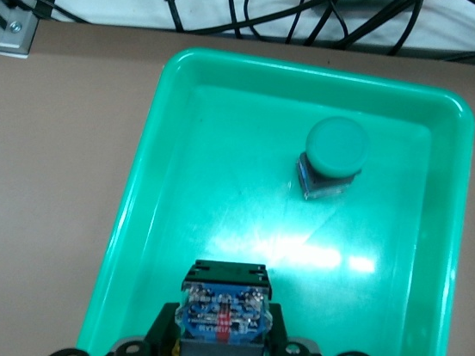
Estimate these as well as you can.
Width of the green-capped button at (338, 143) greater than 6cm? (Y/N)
N.

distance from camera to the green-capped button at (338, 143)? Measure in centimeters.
20.6cm.

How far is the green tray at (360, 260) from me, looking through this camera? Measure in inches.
10.3in.

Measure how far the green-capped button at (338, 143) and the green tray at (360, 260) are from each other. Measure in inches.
4.1in.

